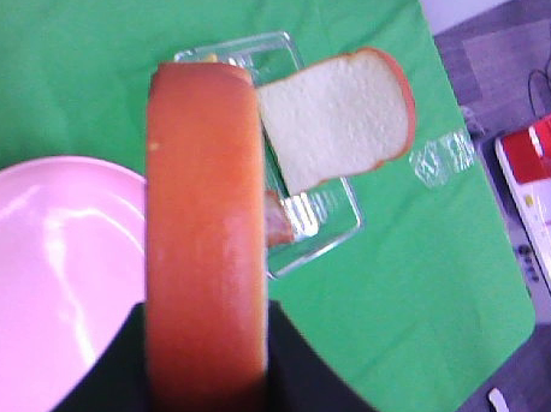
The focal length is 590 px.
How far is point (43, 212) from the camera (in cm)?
40.4
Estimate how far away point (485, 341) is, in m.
0.698
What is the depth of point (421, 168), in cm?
70.1
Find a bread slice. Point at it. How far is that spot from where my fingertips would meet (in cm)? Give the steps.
Where the fingertips would meet: pixel (200, 343), depth: about 12.1 cm
Bread slice: pixel (338, 118), depth: about 50.2 cm
Forward = object depth - fingertip depth = 50.2 - 12.1 = 38.1 cm
Right of the fingertips: about 11.6 cm
Down from the fingertips: about -9.0 cm
Total distance = sqrt(forward^2 + right^2 + down^2) = sqrt(38.1^2 + 11.6^2 + (-9.0)^2) = 40.8 cm
